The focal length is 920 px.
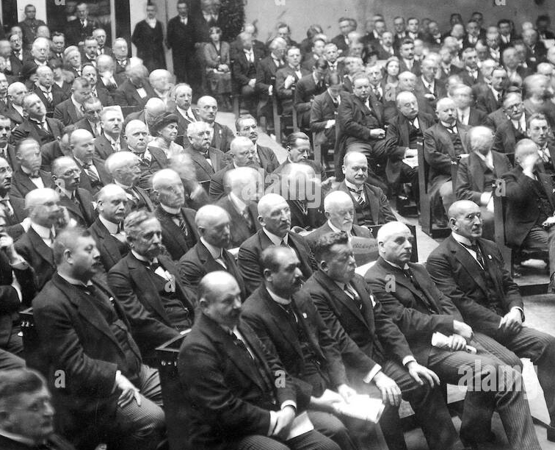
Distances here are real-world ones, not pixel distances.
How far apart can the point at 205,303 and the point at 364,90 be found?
4522 mm

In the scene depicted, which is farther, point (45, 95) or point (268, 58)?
point (268, 58)

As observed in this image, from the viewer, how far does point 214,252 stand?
418 cm

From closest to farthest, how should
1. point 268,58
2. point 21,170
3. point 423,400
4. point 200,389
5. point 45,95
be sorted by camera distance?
point 200,389, point 423,400, point 21,170, point 45,95, point 268,58

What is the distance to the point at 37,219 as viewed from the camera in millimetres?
4325

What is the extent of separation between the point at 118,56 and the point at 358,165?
12.5ft

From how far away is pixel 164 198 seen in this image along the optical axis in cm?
482

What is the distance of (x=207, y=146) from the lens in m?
6.20

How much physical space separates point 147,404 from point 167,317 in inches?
18.8

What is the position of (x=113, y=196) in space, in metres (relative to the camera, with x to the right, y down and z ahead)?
(-0.80, -0.14, 4.46)

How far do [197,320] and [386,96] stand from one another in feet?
16.2

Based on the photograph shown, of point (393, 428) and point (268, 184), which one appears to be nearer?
point (393, 428)

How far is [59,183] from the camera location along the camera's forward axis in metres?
5.31

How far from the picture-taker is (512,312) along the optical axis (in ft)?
14.6

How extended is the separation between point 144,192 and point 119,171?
0.59 feet

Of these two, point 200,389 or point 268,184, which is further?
point 268,184

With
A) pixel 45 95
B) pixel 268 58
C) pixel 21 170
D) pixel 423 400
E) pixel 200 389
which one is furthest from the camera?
pixel 268 58

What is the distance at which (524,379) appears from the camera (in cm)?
486

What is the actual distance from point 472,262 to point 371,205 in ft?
4.62

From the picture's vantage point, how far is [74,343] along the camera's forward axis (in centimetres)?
360

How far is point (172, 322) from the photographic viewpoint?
4.08 m

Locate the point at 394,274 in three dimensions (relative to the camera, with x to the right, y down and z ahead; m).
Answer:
(0.54, 0.23, 4.28)

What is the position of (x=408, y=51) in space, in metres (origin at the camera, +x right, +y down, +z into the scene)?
(1.30, -1.71, 9.10)
